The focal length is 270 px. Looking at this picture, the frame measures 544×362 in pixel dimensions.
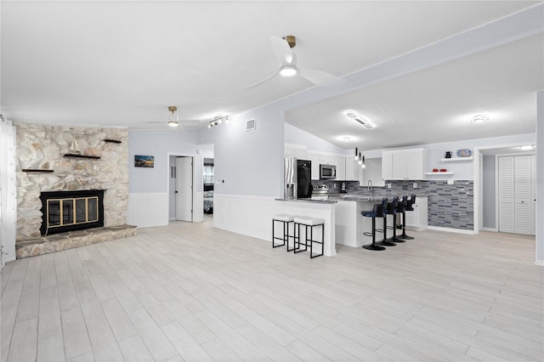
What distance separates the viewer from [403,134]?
6676mm

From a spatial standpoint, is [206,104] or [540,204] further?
[206,104]

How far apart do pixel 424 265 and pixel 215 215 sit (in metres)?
5.03

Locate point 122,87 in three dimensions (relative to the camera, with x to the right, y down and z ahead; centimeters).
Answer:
(-222, -139, 405)

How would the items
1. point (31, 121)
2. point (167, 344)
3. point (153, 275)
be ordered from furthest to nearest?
point (31, 121) > point (153, 275) > point (167, 344)

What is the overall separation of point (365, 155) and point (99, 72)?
7313 mm

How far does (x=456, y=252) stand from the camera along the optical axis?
4.84 metres

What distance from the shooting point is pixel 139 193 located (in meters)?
7.38

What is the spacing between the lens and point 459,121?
218 inches

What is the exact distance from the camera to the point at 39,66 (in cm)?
315

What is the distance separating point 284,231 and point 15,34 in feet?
13.8

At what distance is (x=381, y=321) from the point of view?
2.45 m

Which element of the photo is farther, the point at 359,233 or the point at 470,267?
the point at 359,233

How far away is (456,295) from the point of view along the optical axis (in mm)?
3021

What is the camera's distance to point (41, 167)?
5.63 meters

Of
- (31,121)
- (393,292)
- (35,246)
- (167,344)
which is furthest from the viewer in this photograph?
(31,121)

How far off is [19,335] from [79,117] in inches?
181

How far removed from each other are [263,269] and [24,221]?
5.02 metres

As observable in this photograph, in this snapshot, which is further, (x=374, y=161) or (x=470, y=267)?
(x=374, y=161)

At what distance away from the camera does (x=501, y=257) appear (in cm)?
459

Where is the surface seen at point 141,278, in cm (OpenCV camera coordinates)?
(-172, 128, 358)

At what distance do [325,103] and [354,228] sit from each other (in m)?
2.43

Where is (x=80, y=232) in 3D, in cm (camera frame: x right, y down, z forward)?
(-402, 108, 570)
